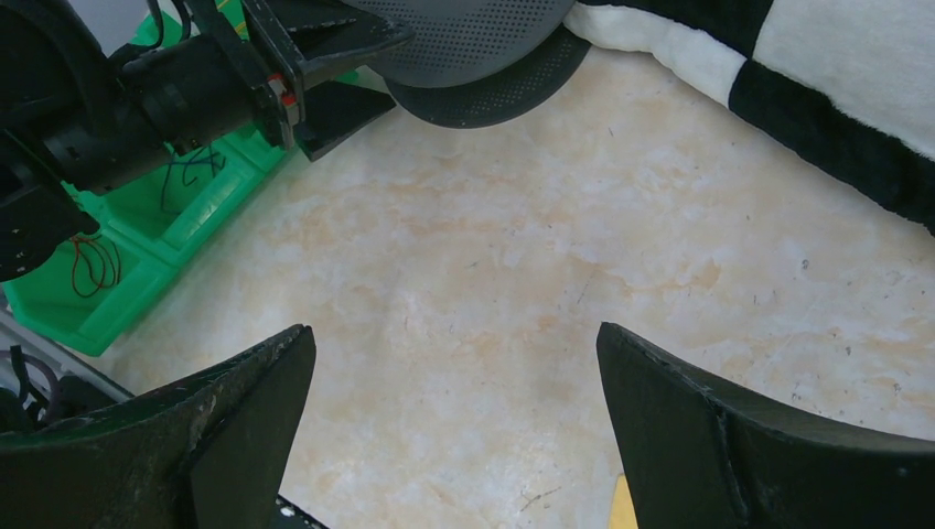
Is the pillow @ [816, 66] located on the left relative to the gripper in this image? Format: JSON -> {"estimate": false}
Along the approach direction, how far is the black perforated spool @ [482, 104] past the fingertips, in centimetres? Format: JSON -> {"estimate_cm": 27.2}
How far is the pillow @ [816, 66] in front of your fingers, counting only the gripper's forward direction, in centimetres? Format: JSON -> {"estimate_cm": 15.6}
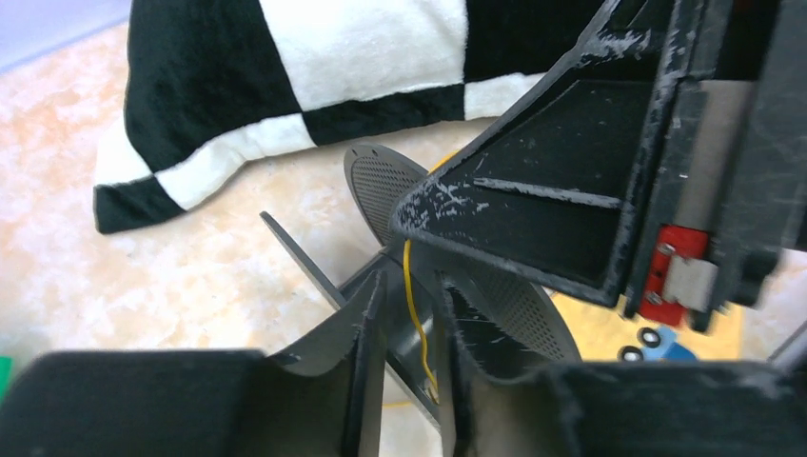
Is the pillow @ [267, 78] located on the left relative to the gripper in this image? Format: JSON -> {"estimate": true}
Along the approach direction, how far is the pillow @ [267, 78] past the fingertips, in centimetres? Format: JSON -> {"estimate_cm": 22.5}
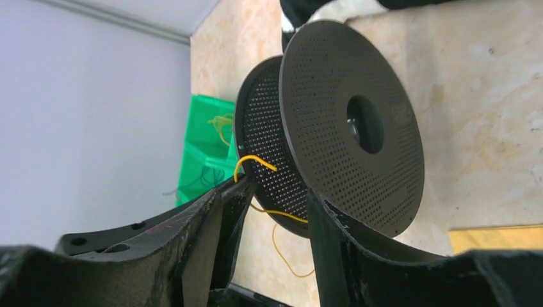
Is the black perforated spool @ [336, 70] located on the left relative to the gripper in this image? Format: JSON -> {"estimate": false}
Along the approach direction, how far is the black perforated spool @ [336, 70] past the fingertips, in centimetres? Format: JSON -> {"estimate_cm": 12.7}
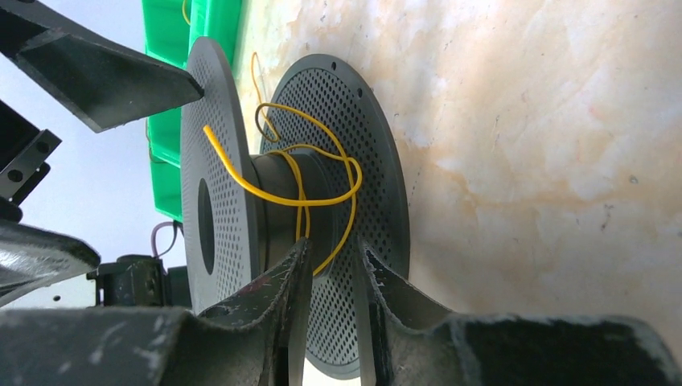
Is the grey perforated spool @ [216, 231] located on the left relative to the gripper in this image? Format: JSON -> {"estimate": true}
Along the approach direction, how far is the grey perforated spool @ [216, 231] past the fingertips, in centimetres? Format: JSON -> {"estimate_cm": 1.5}
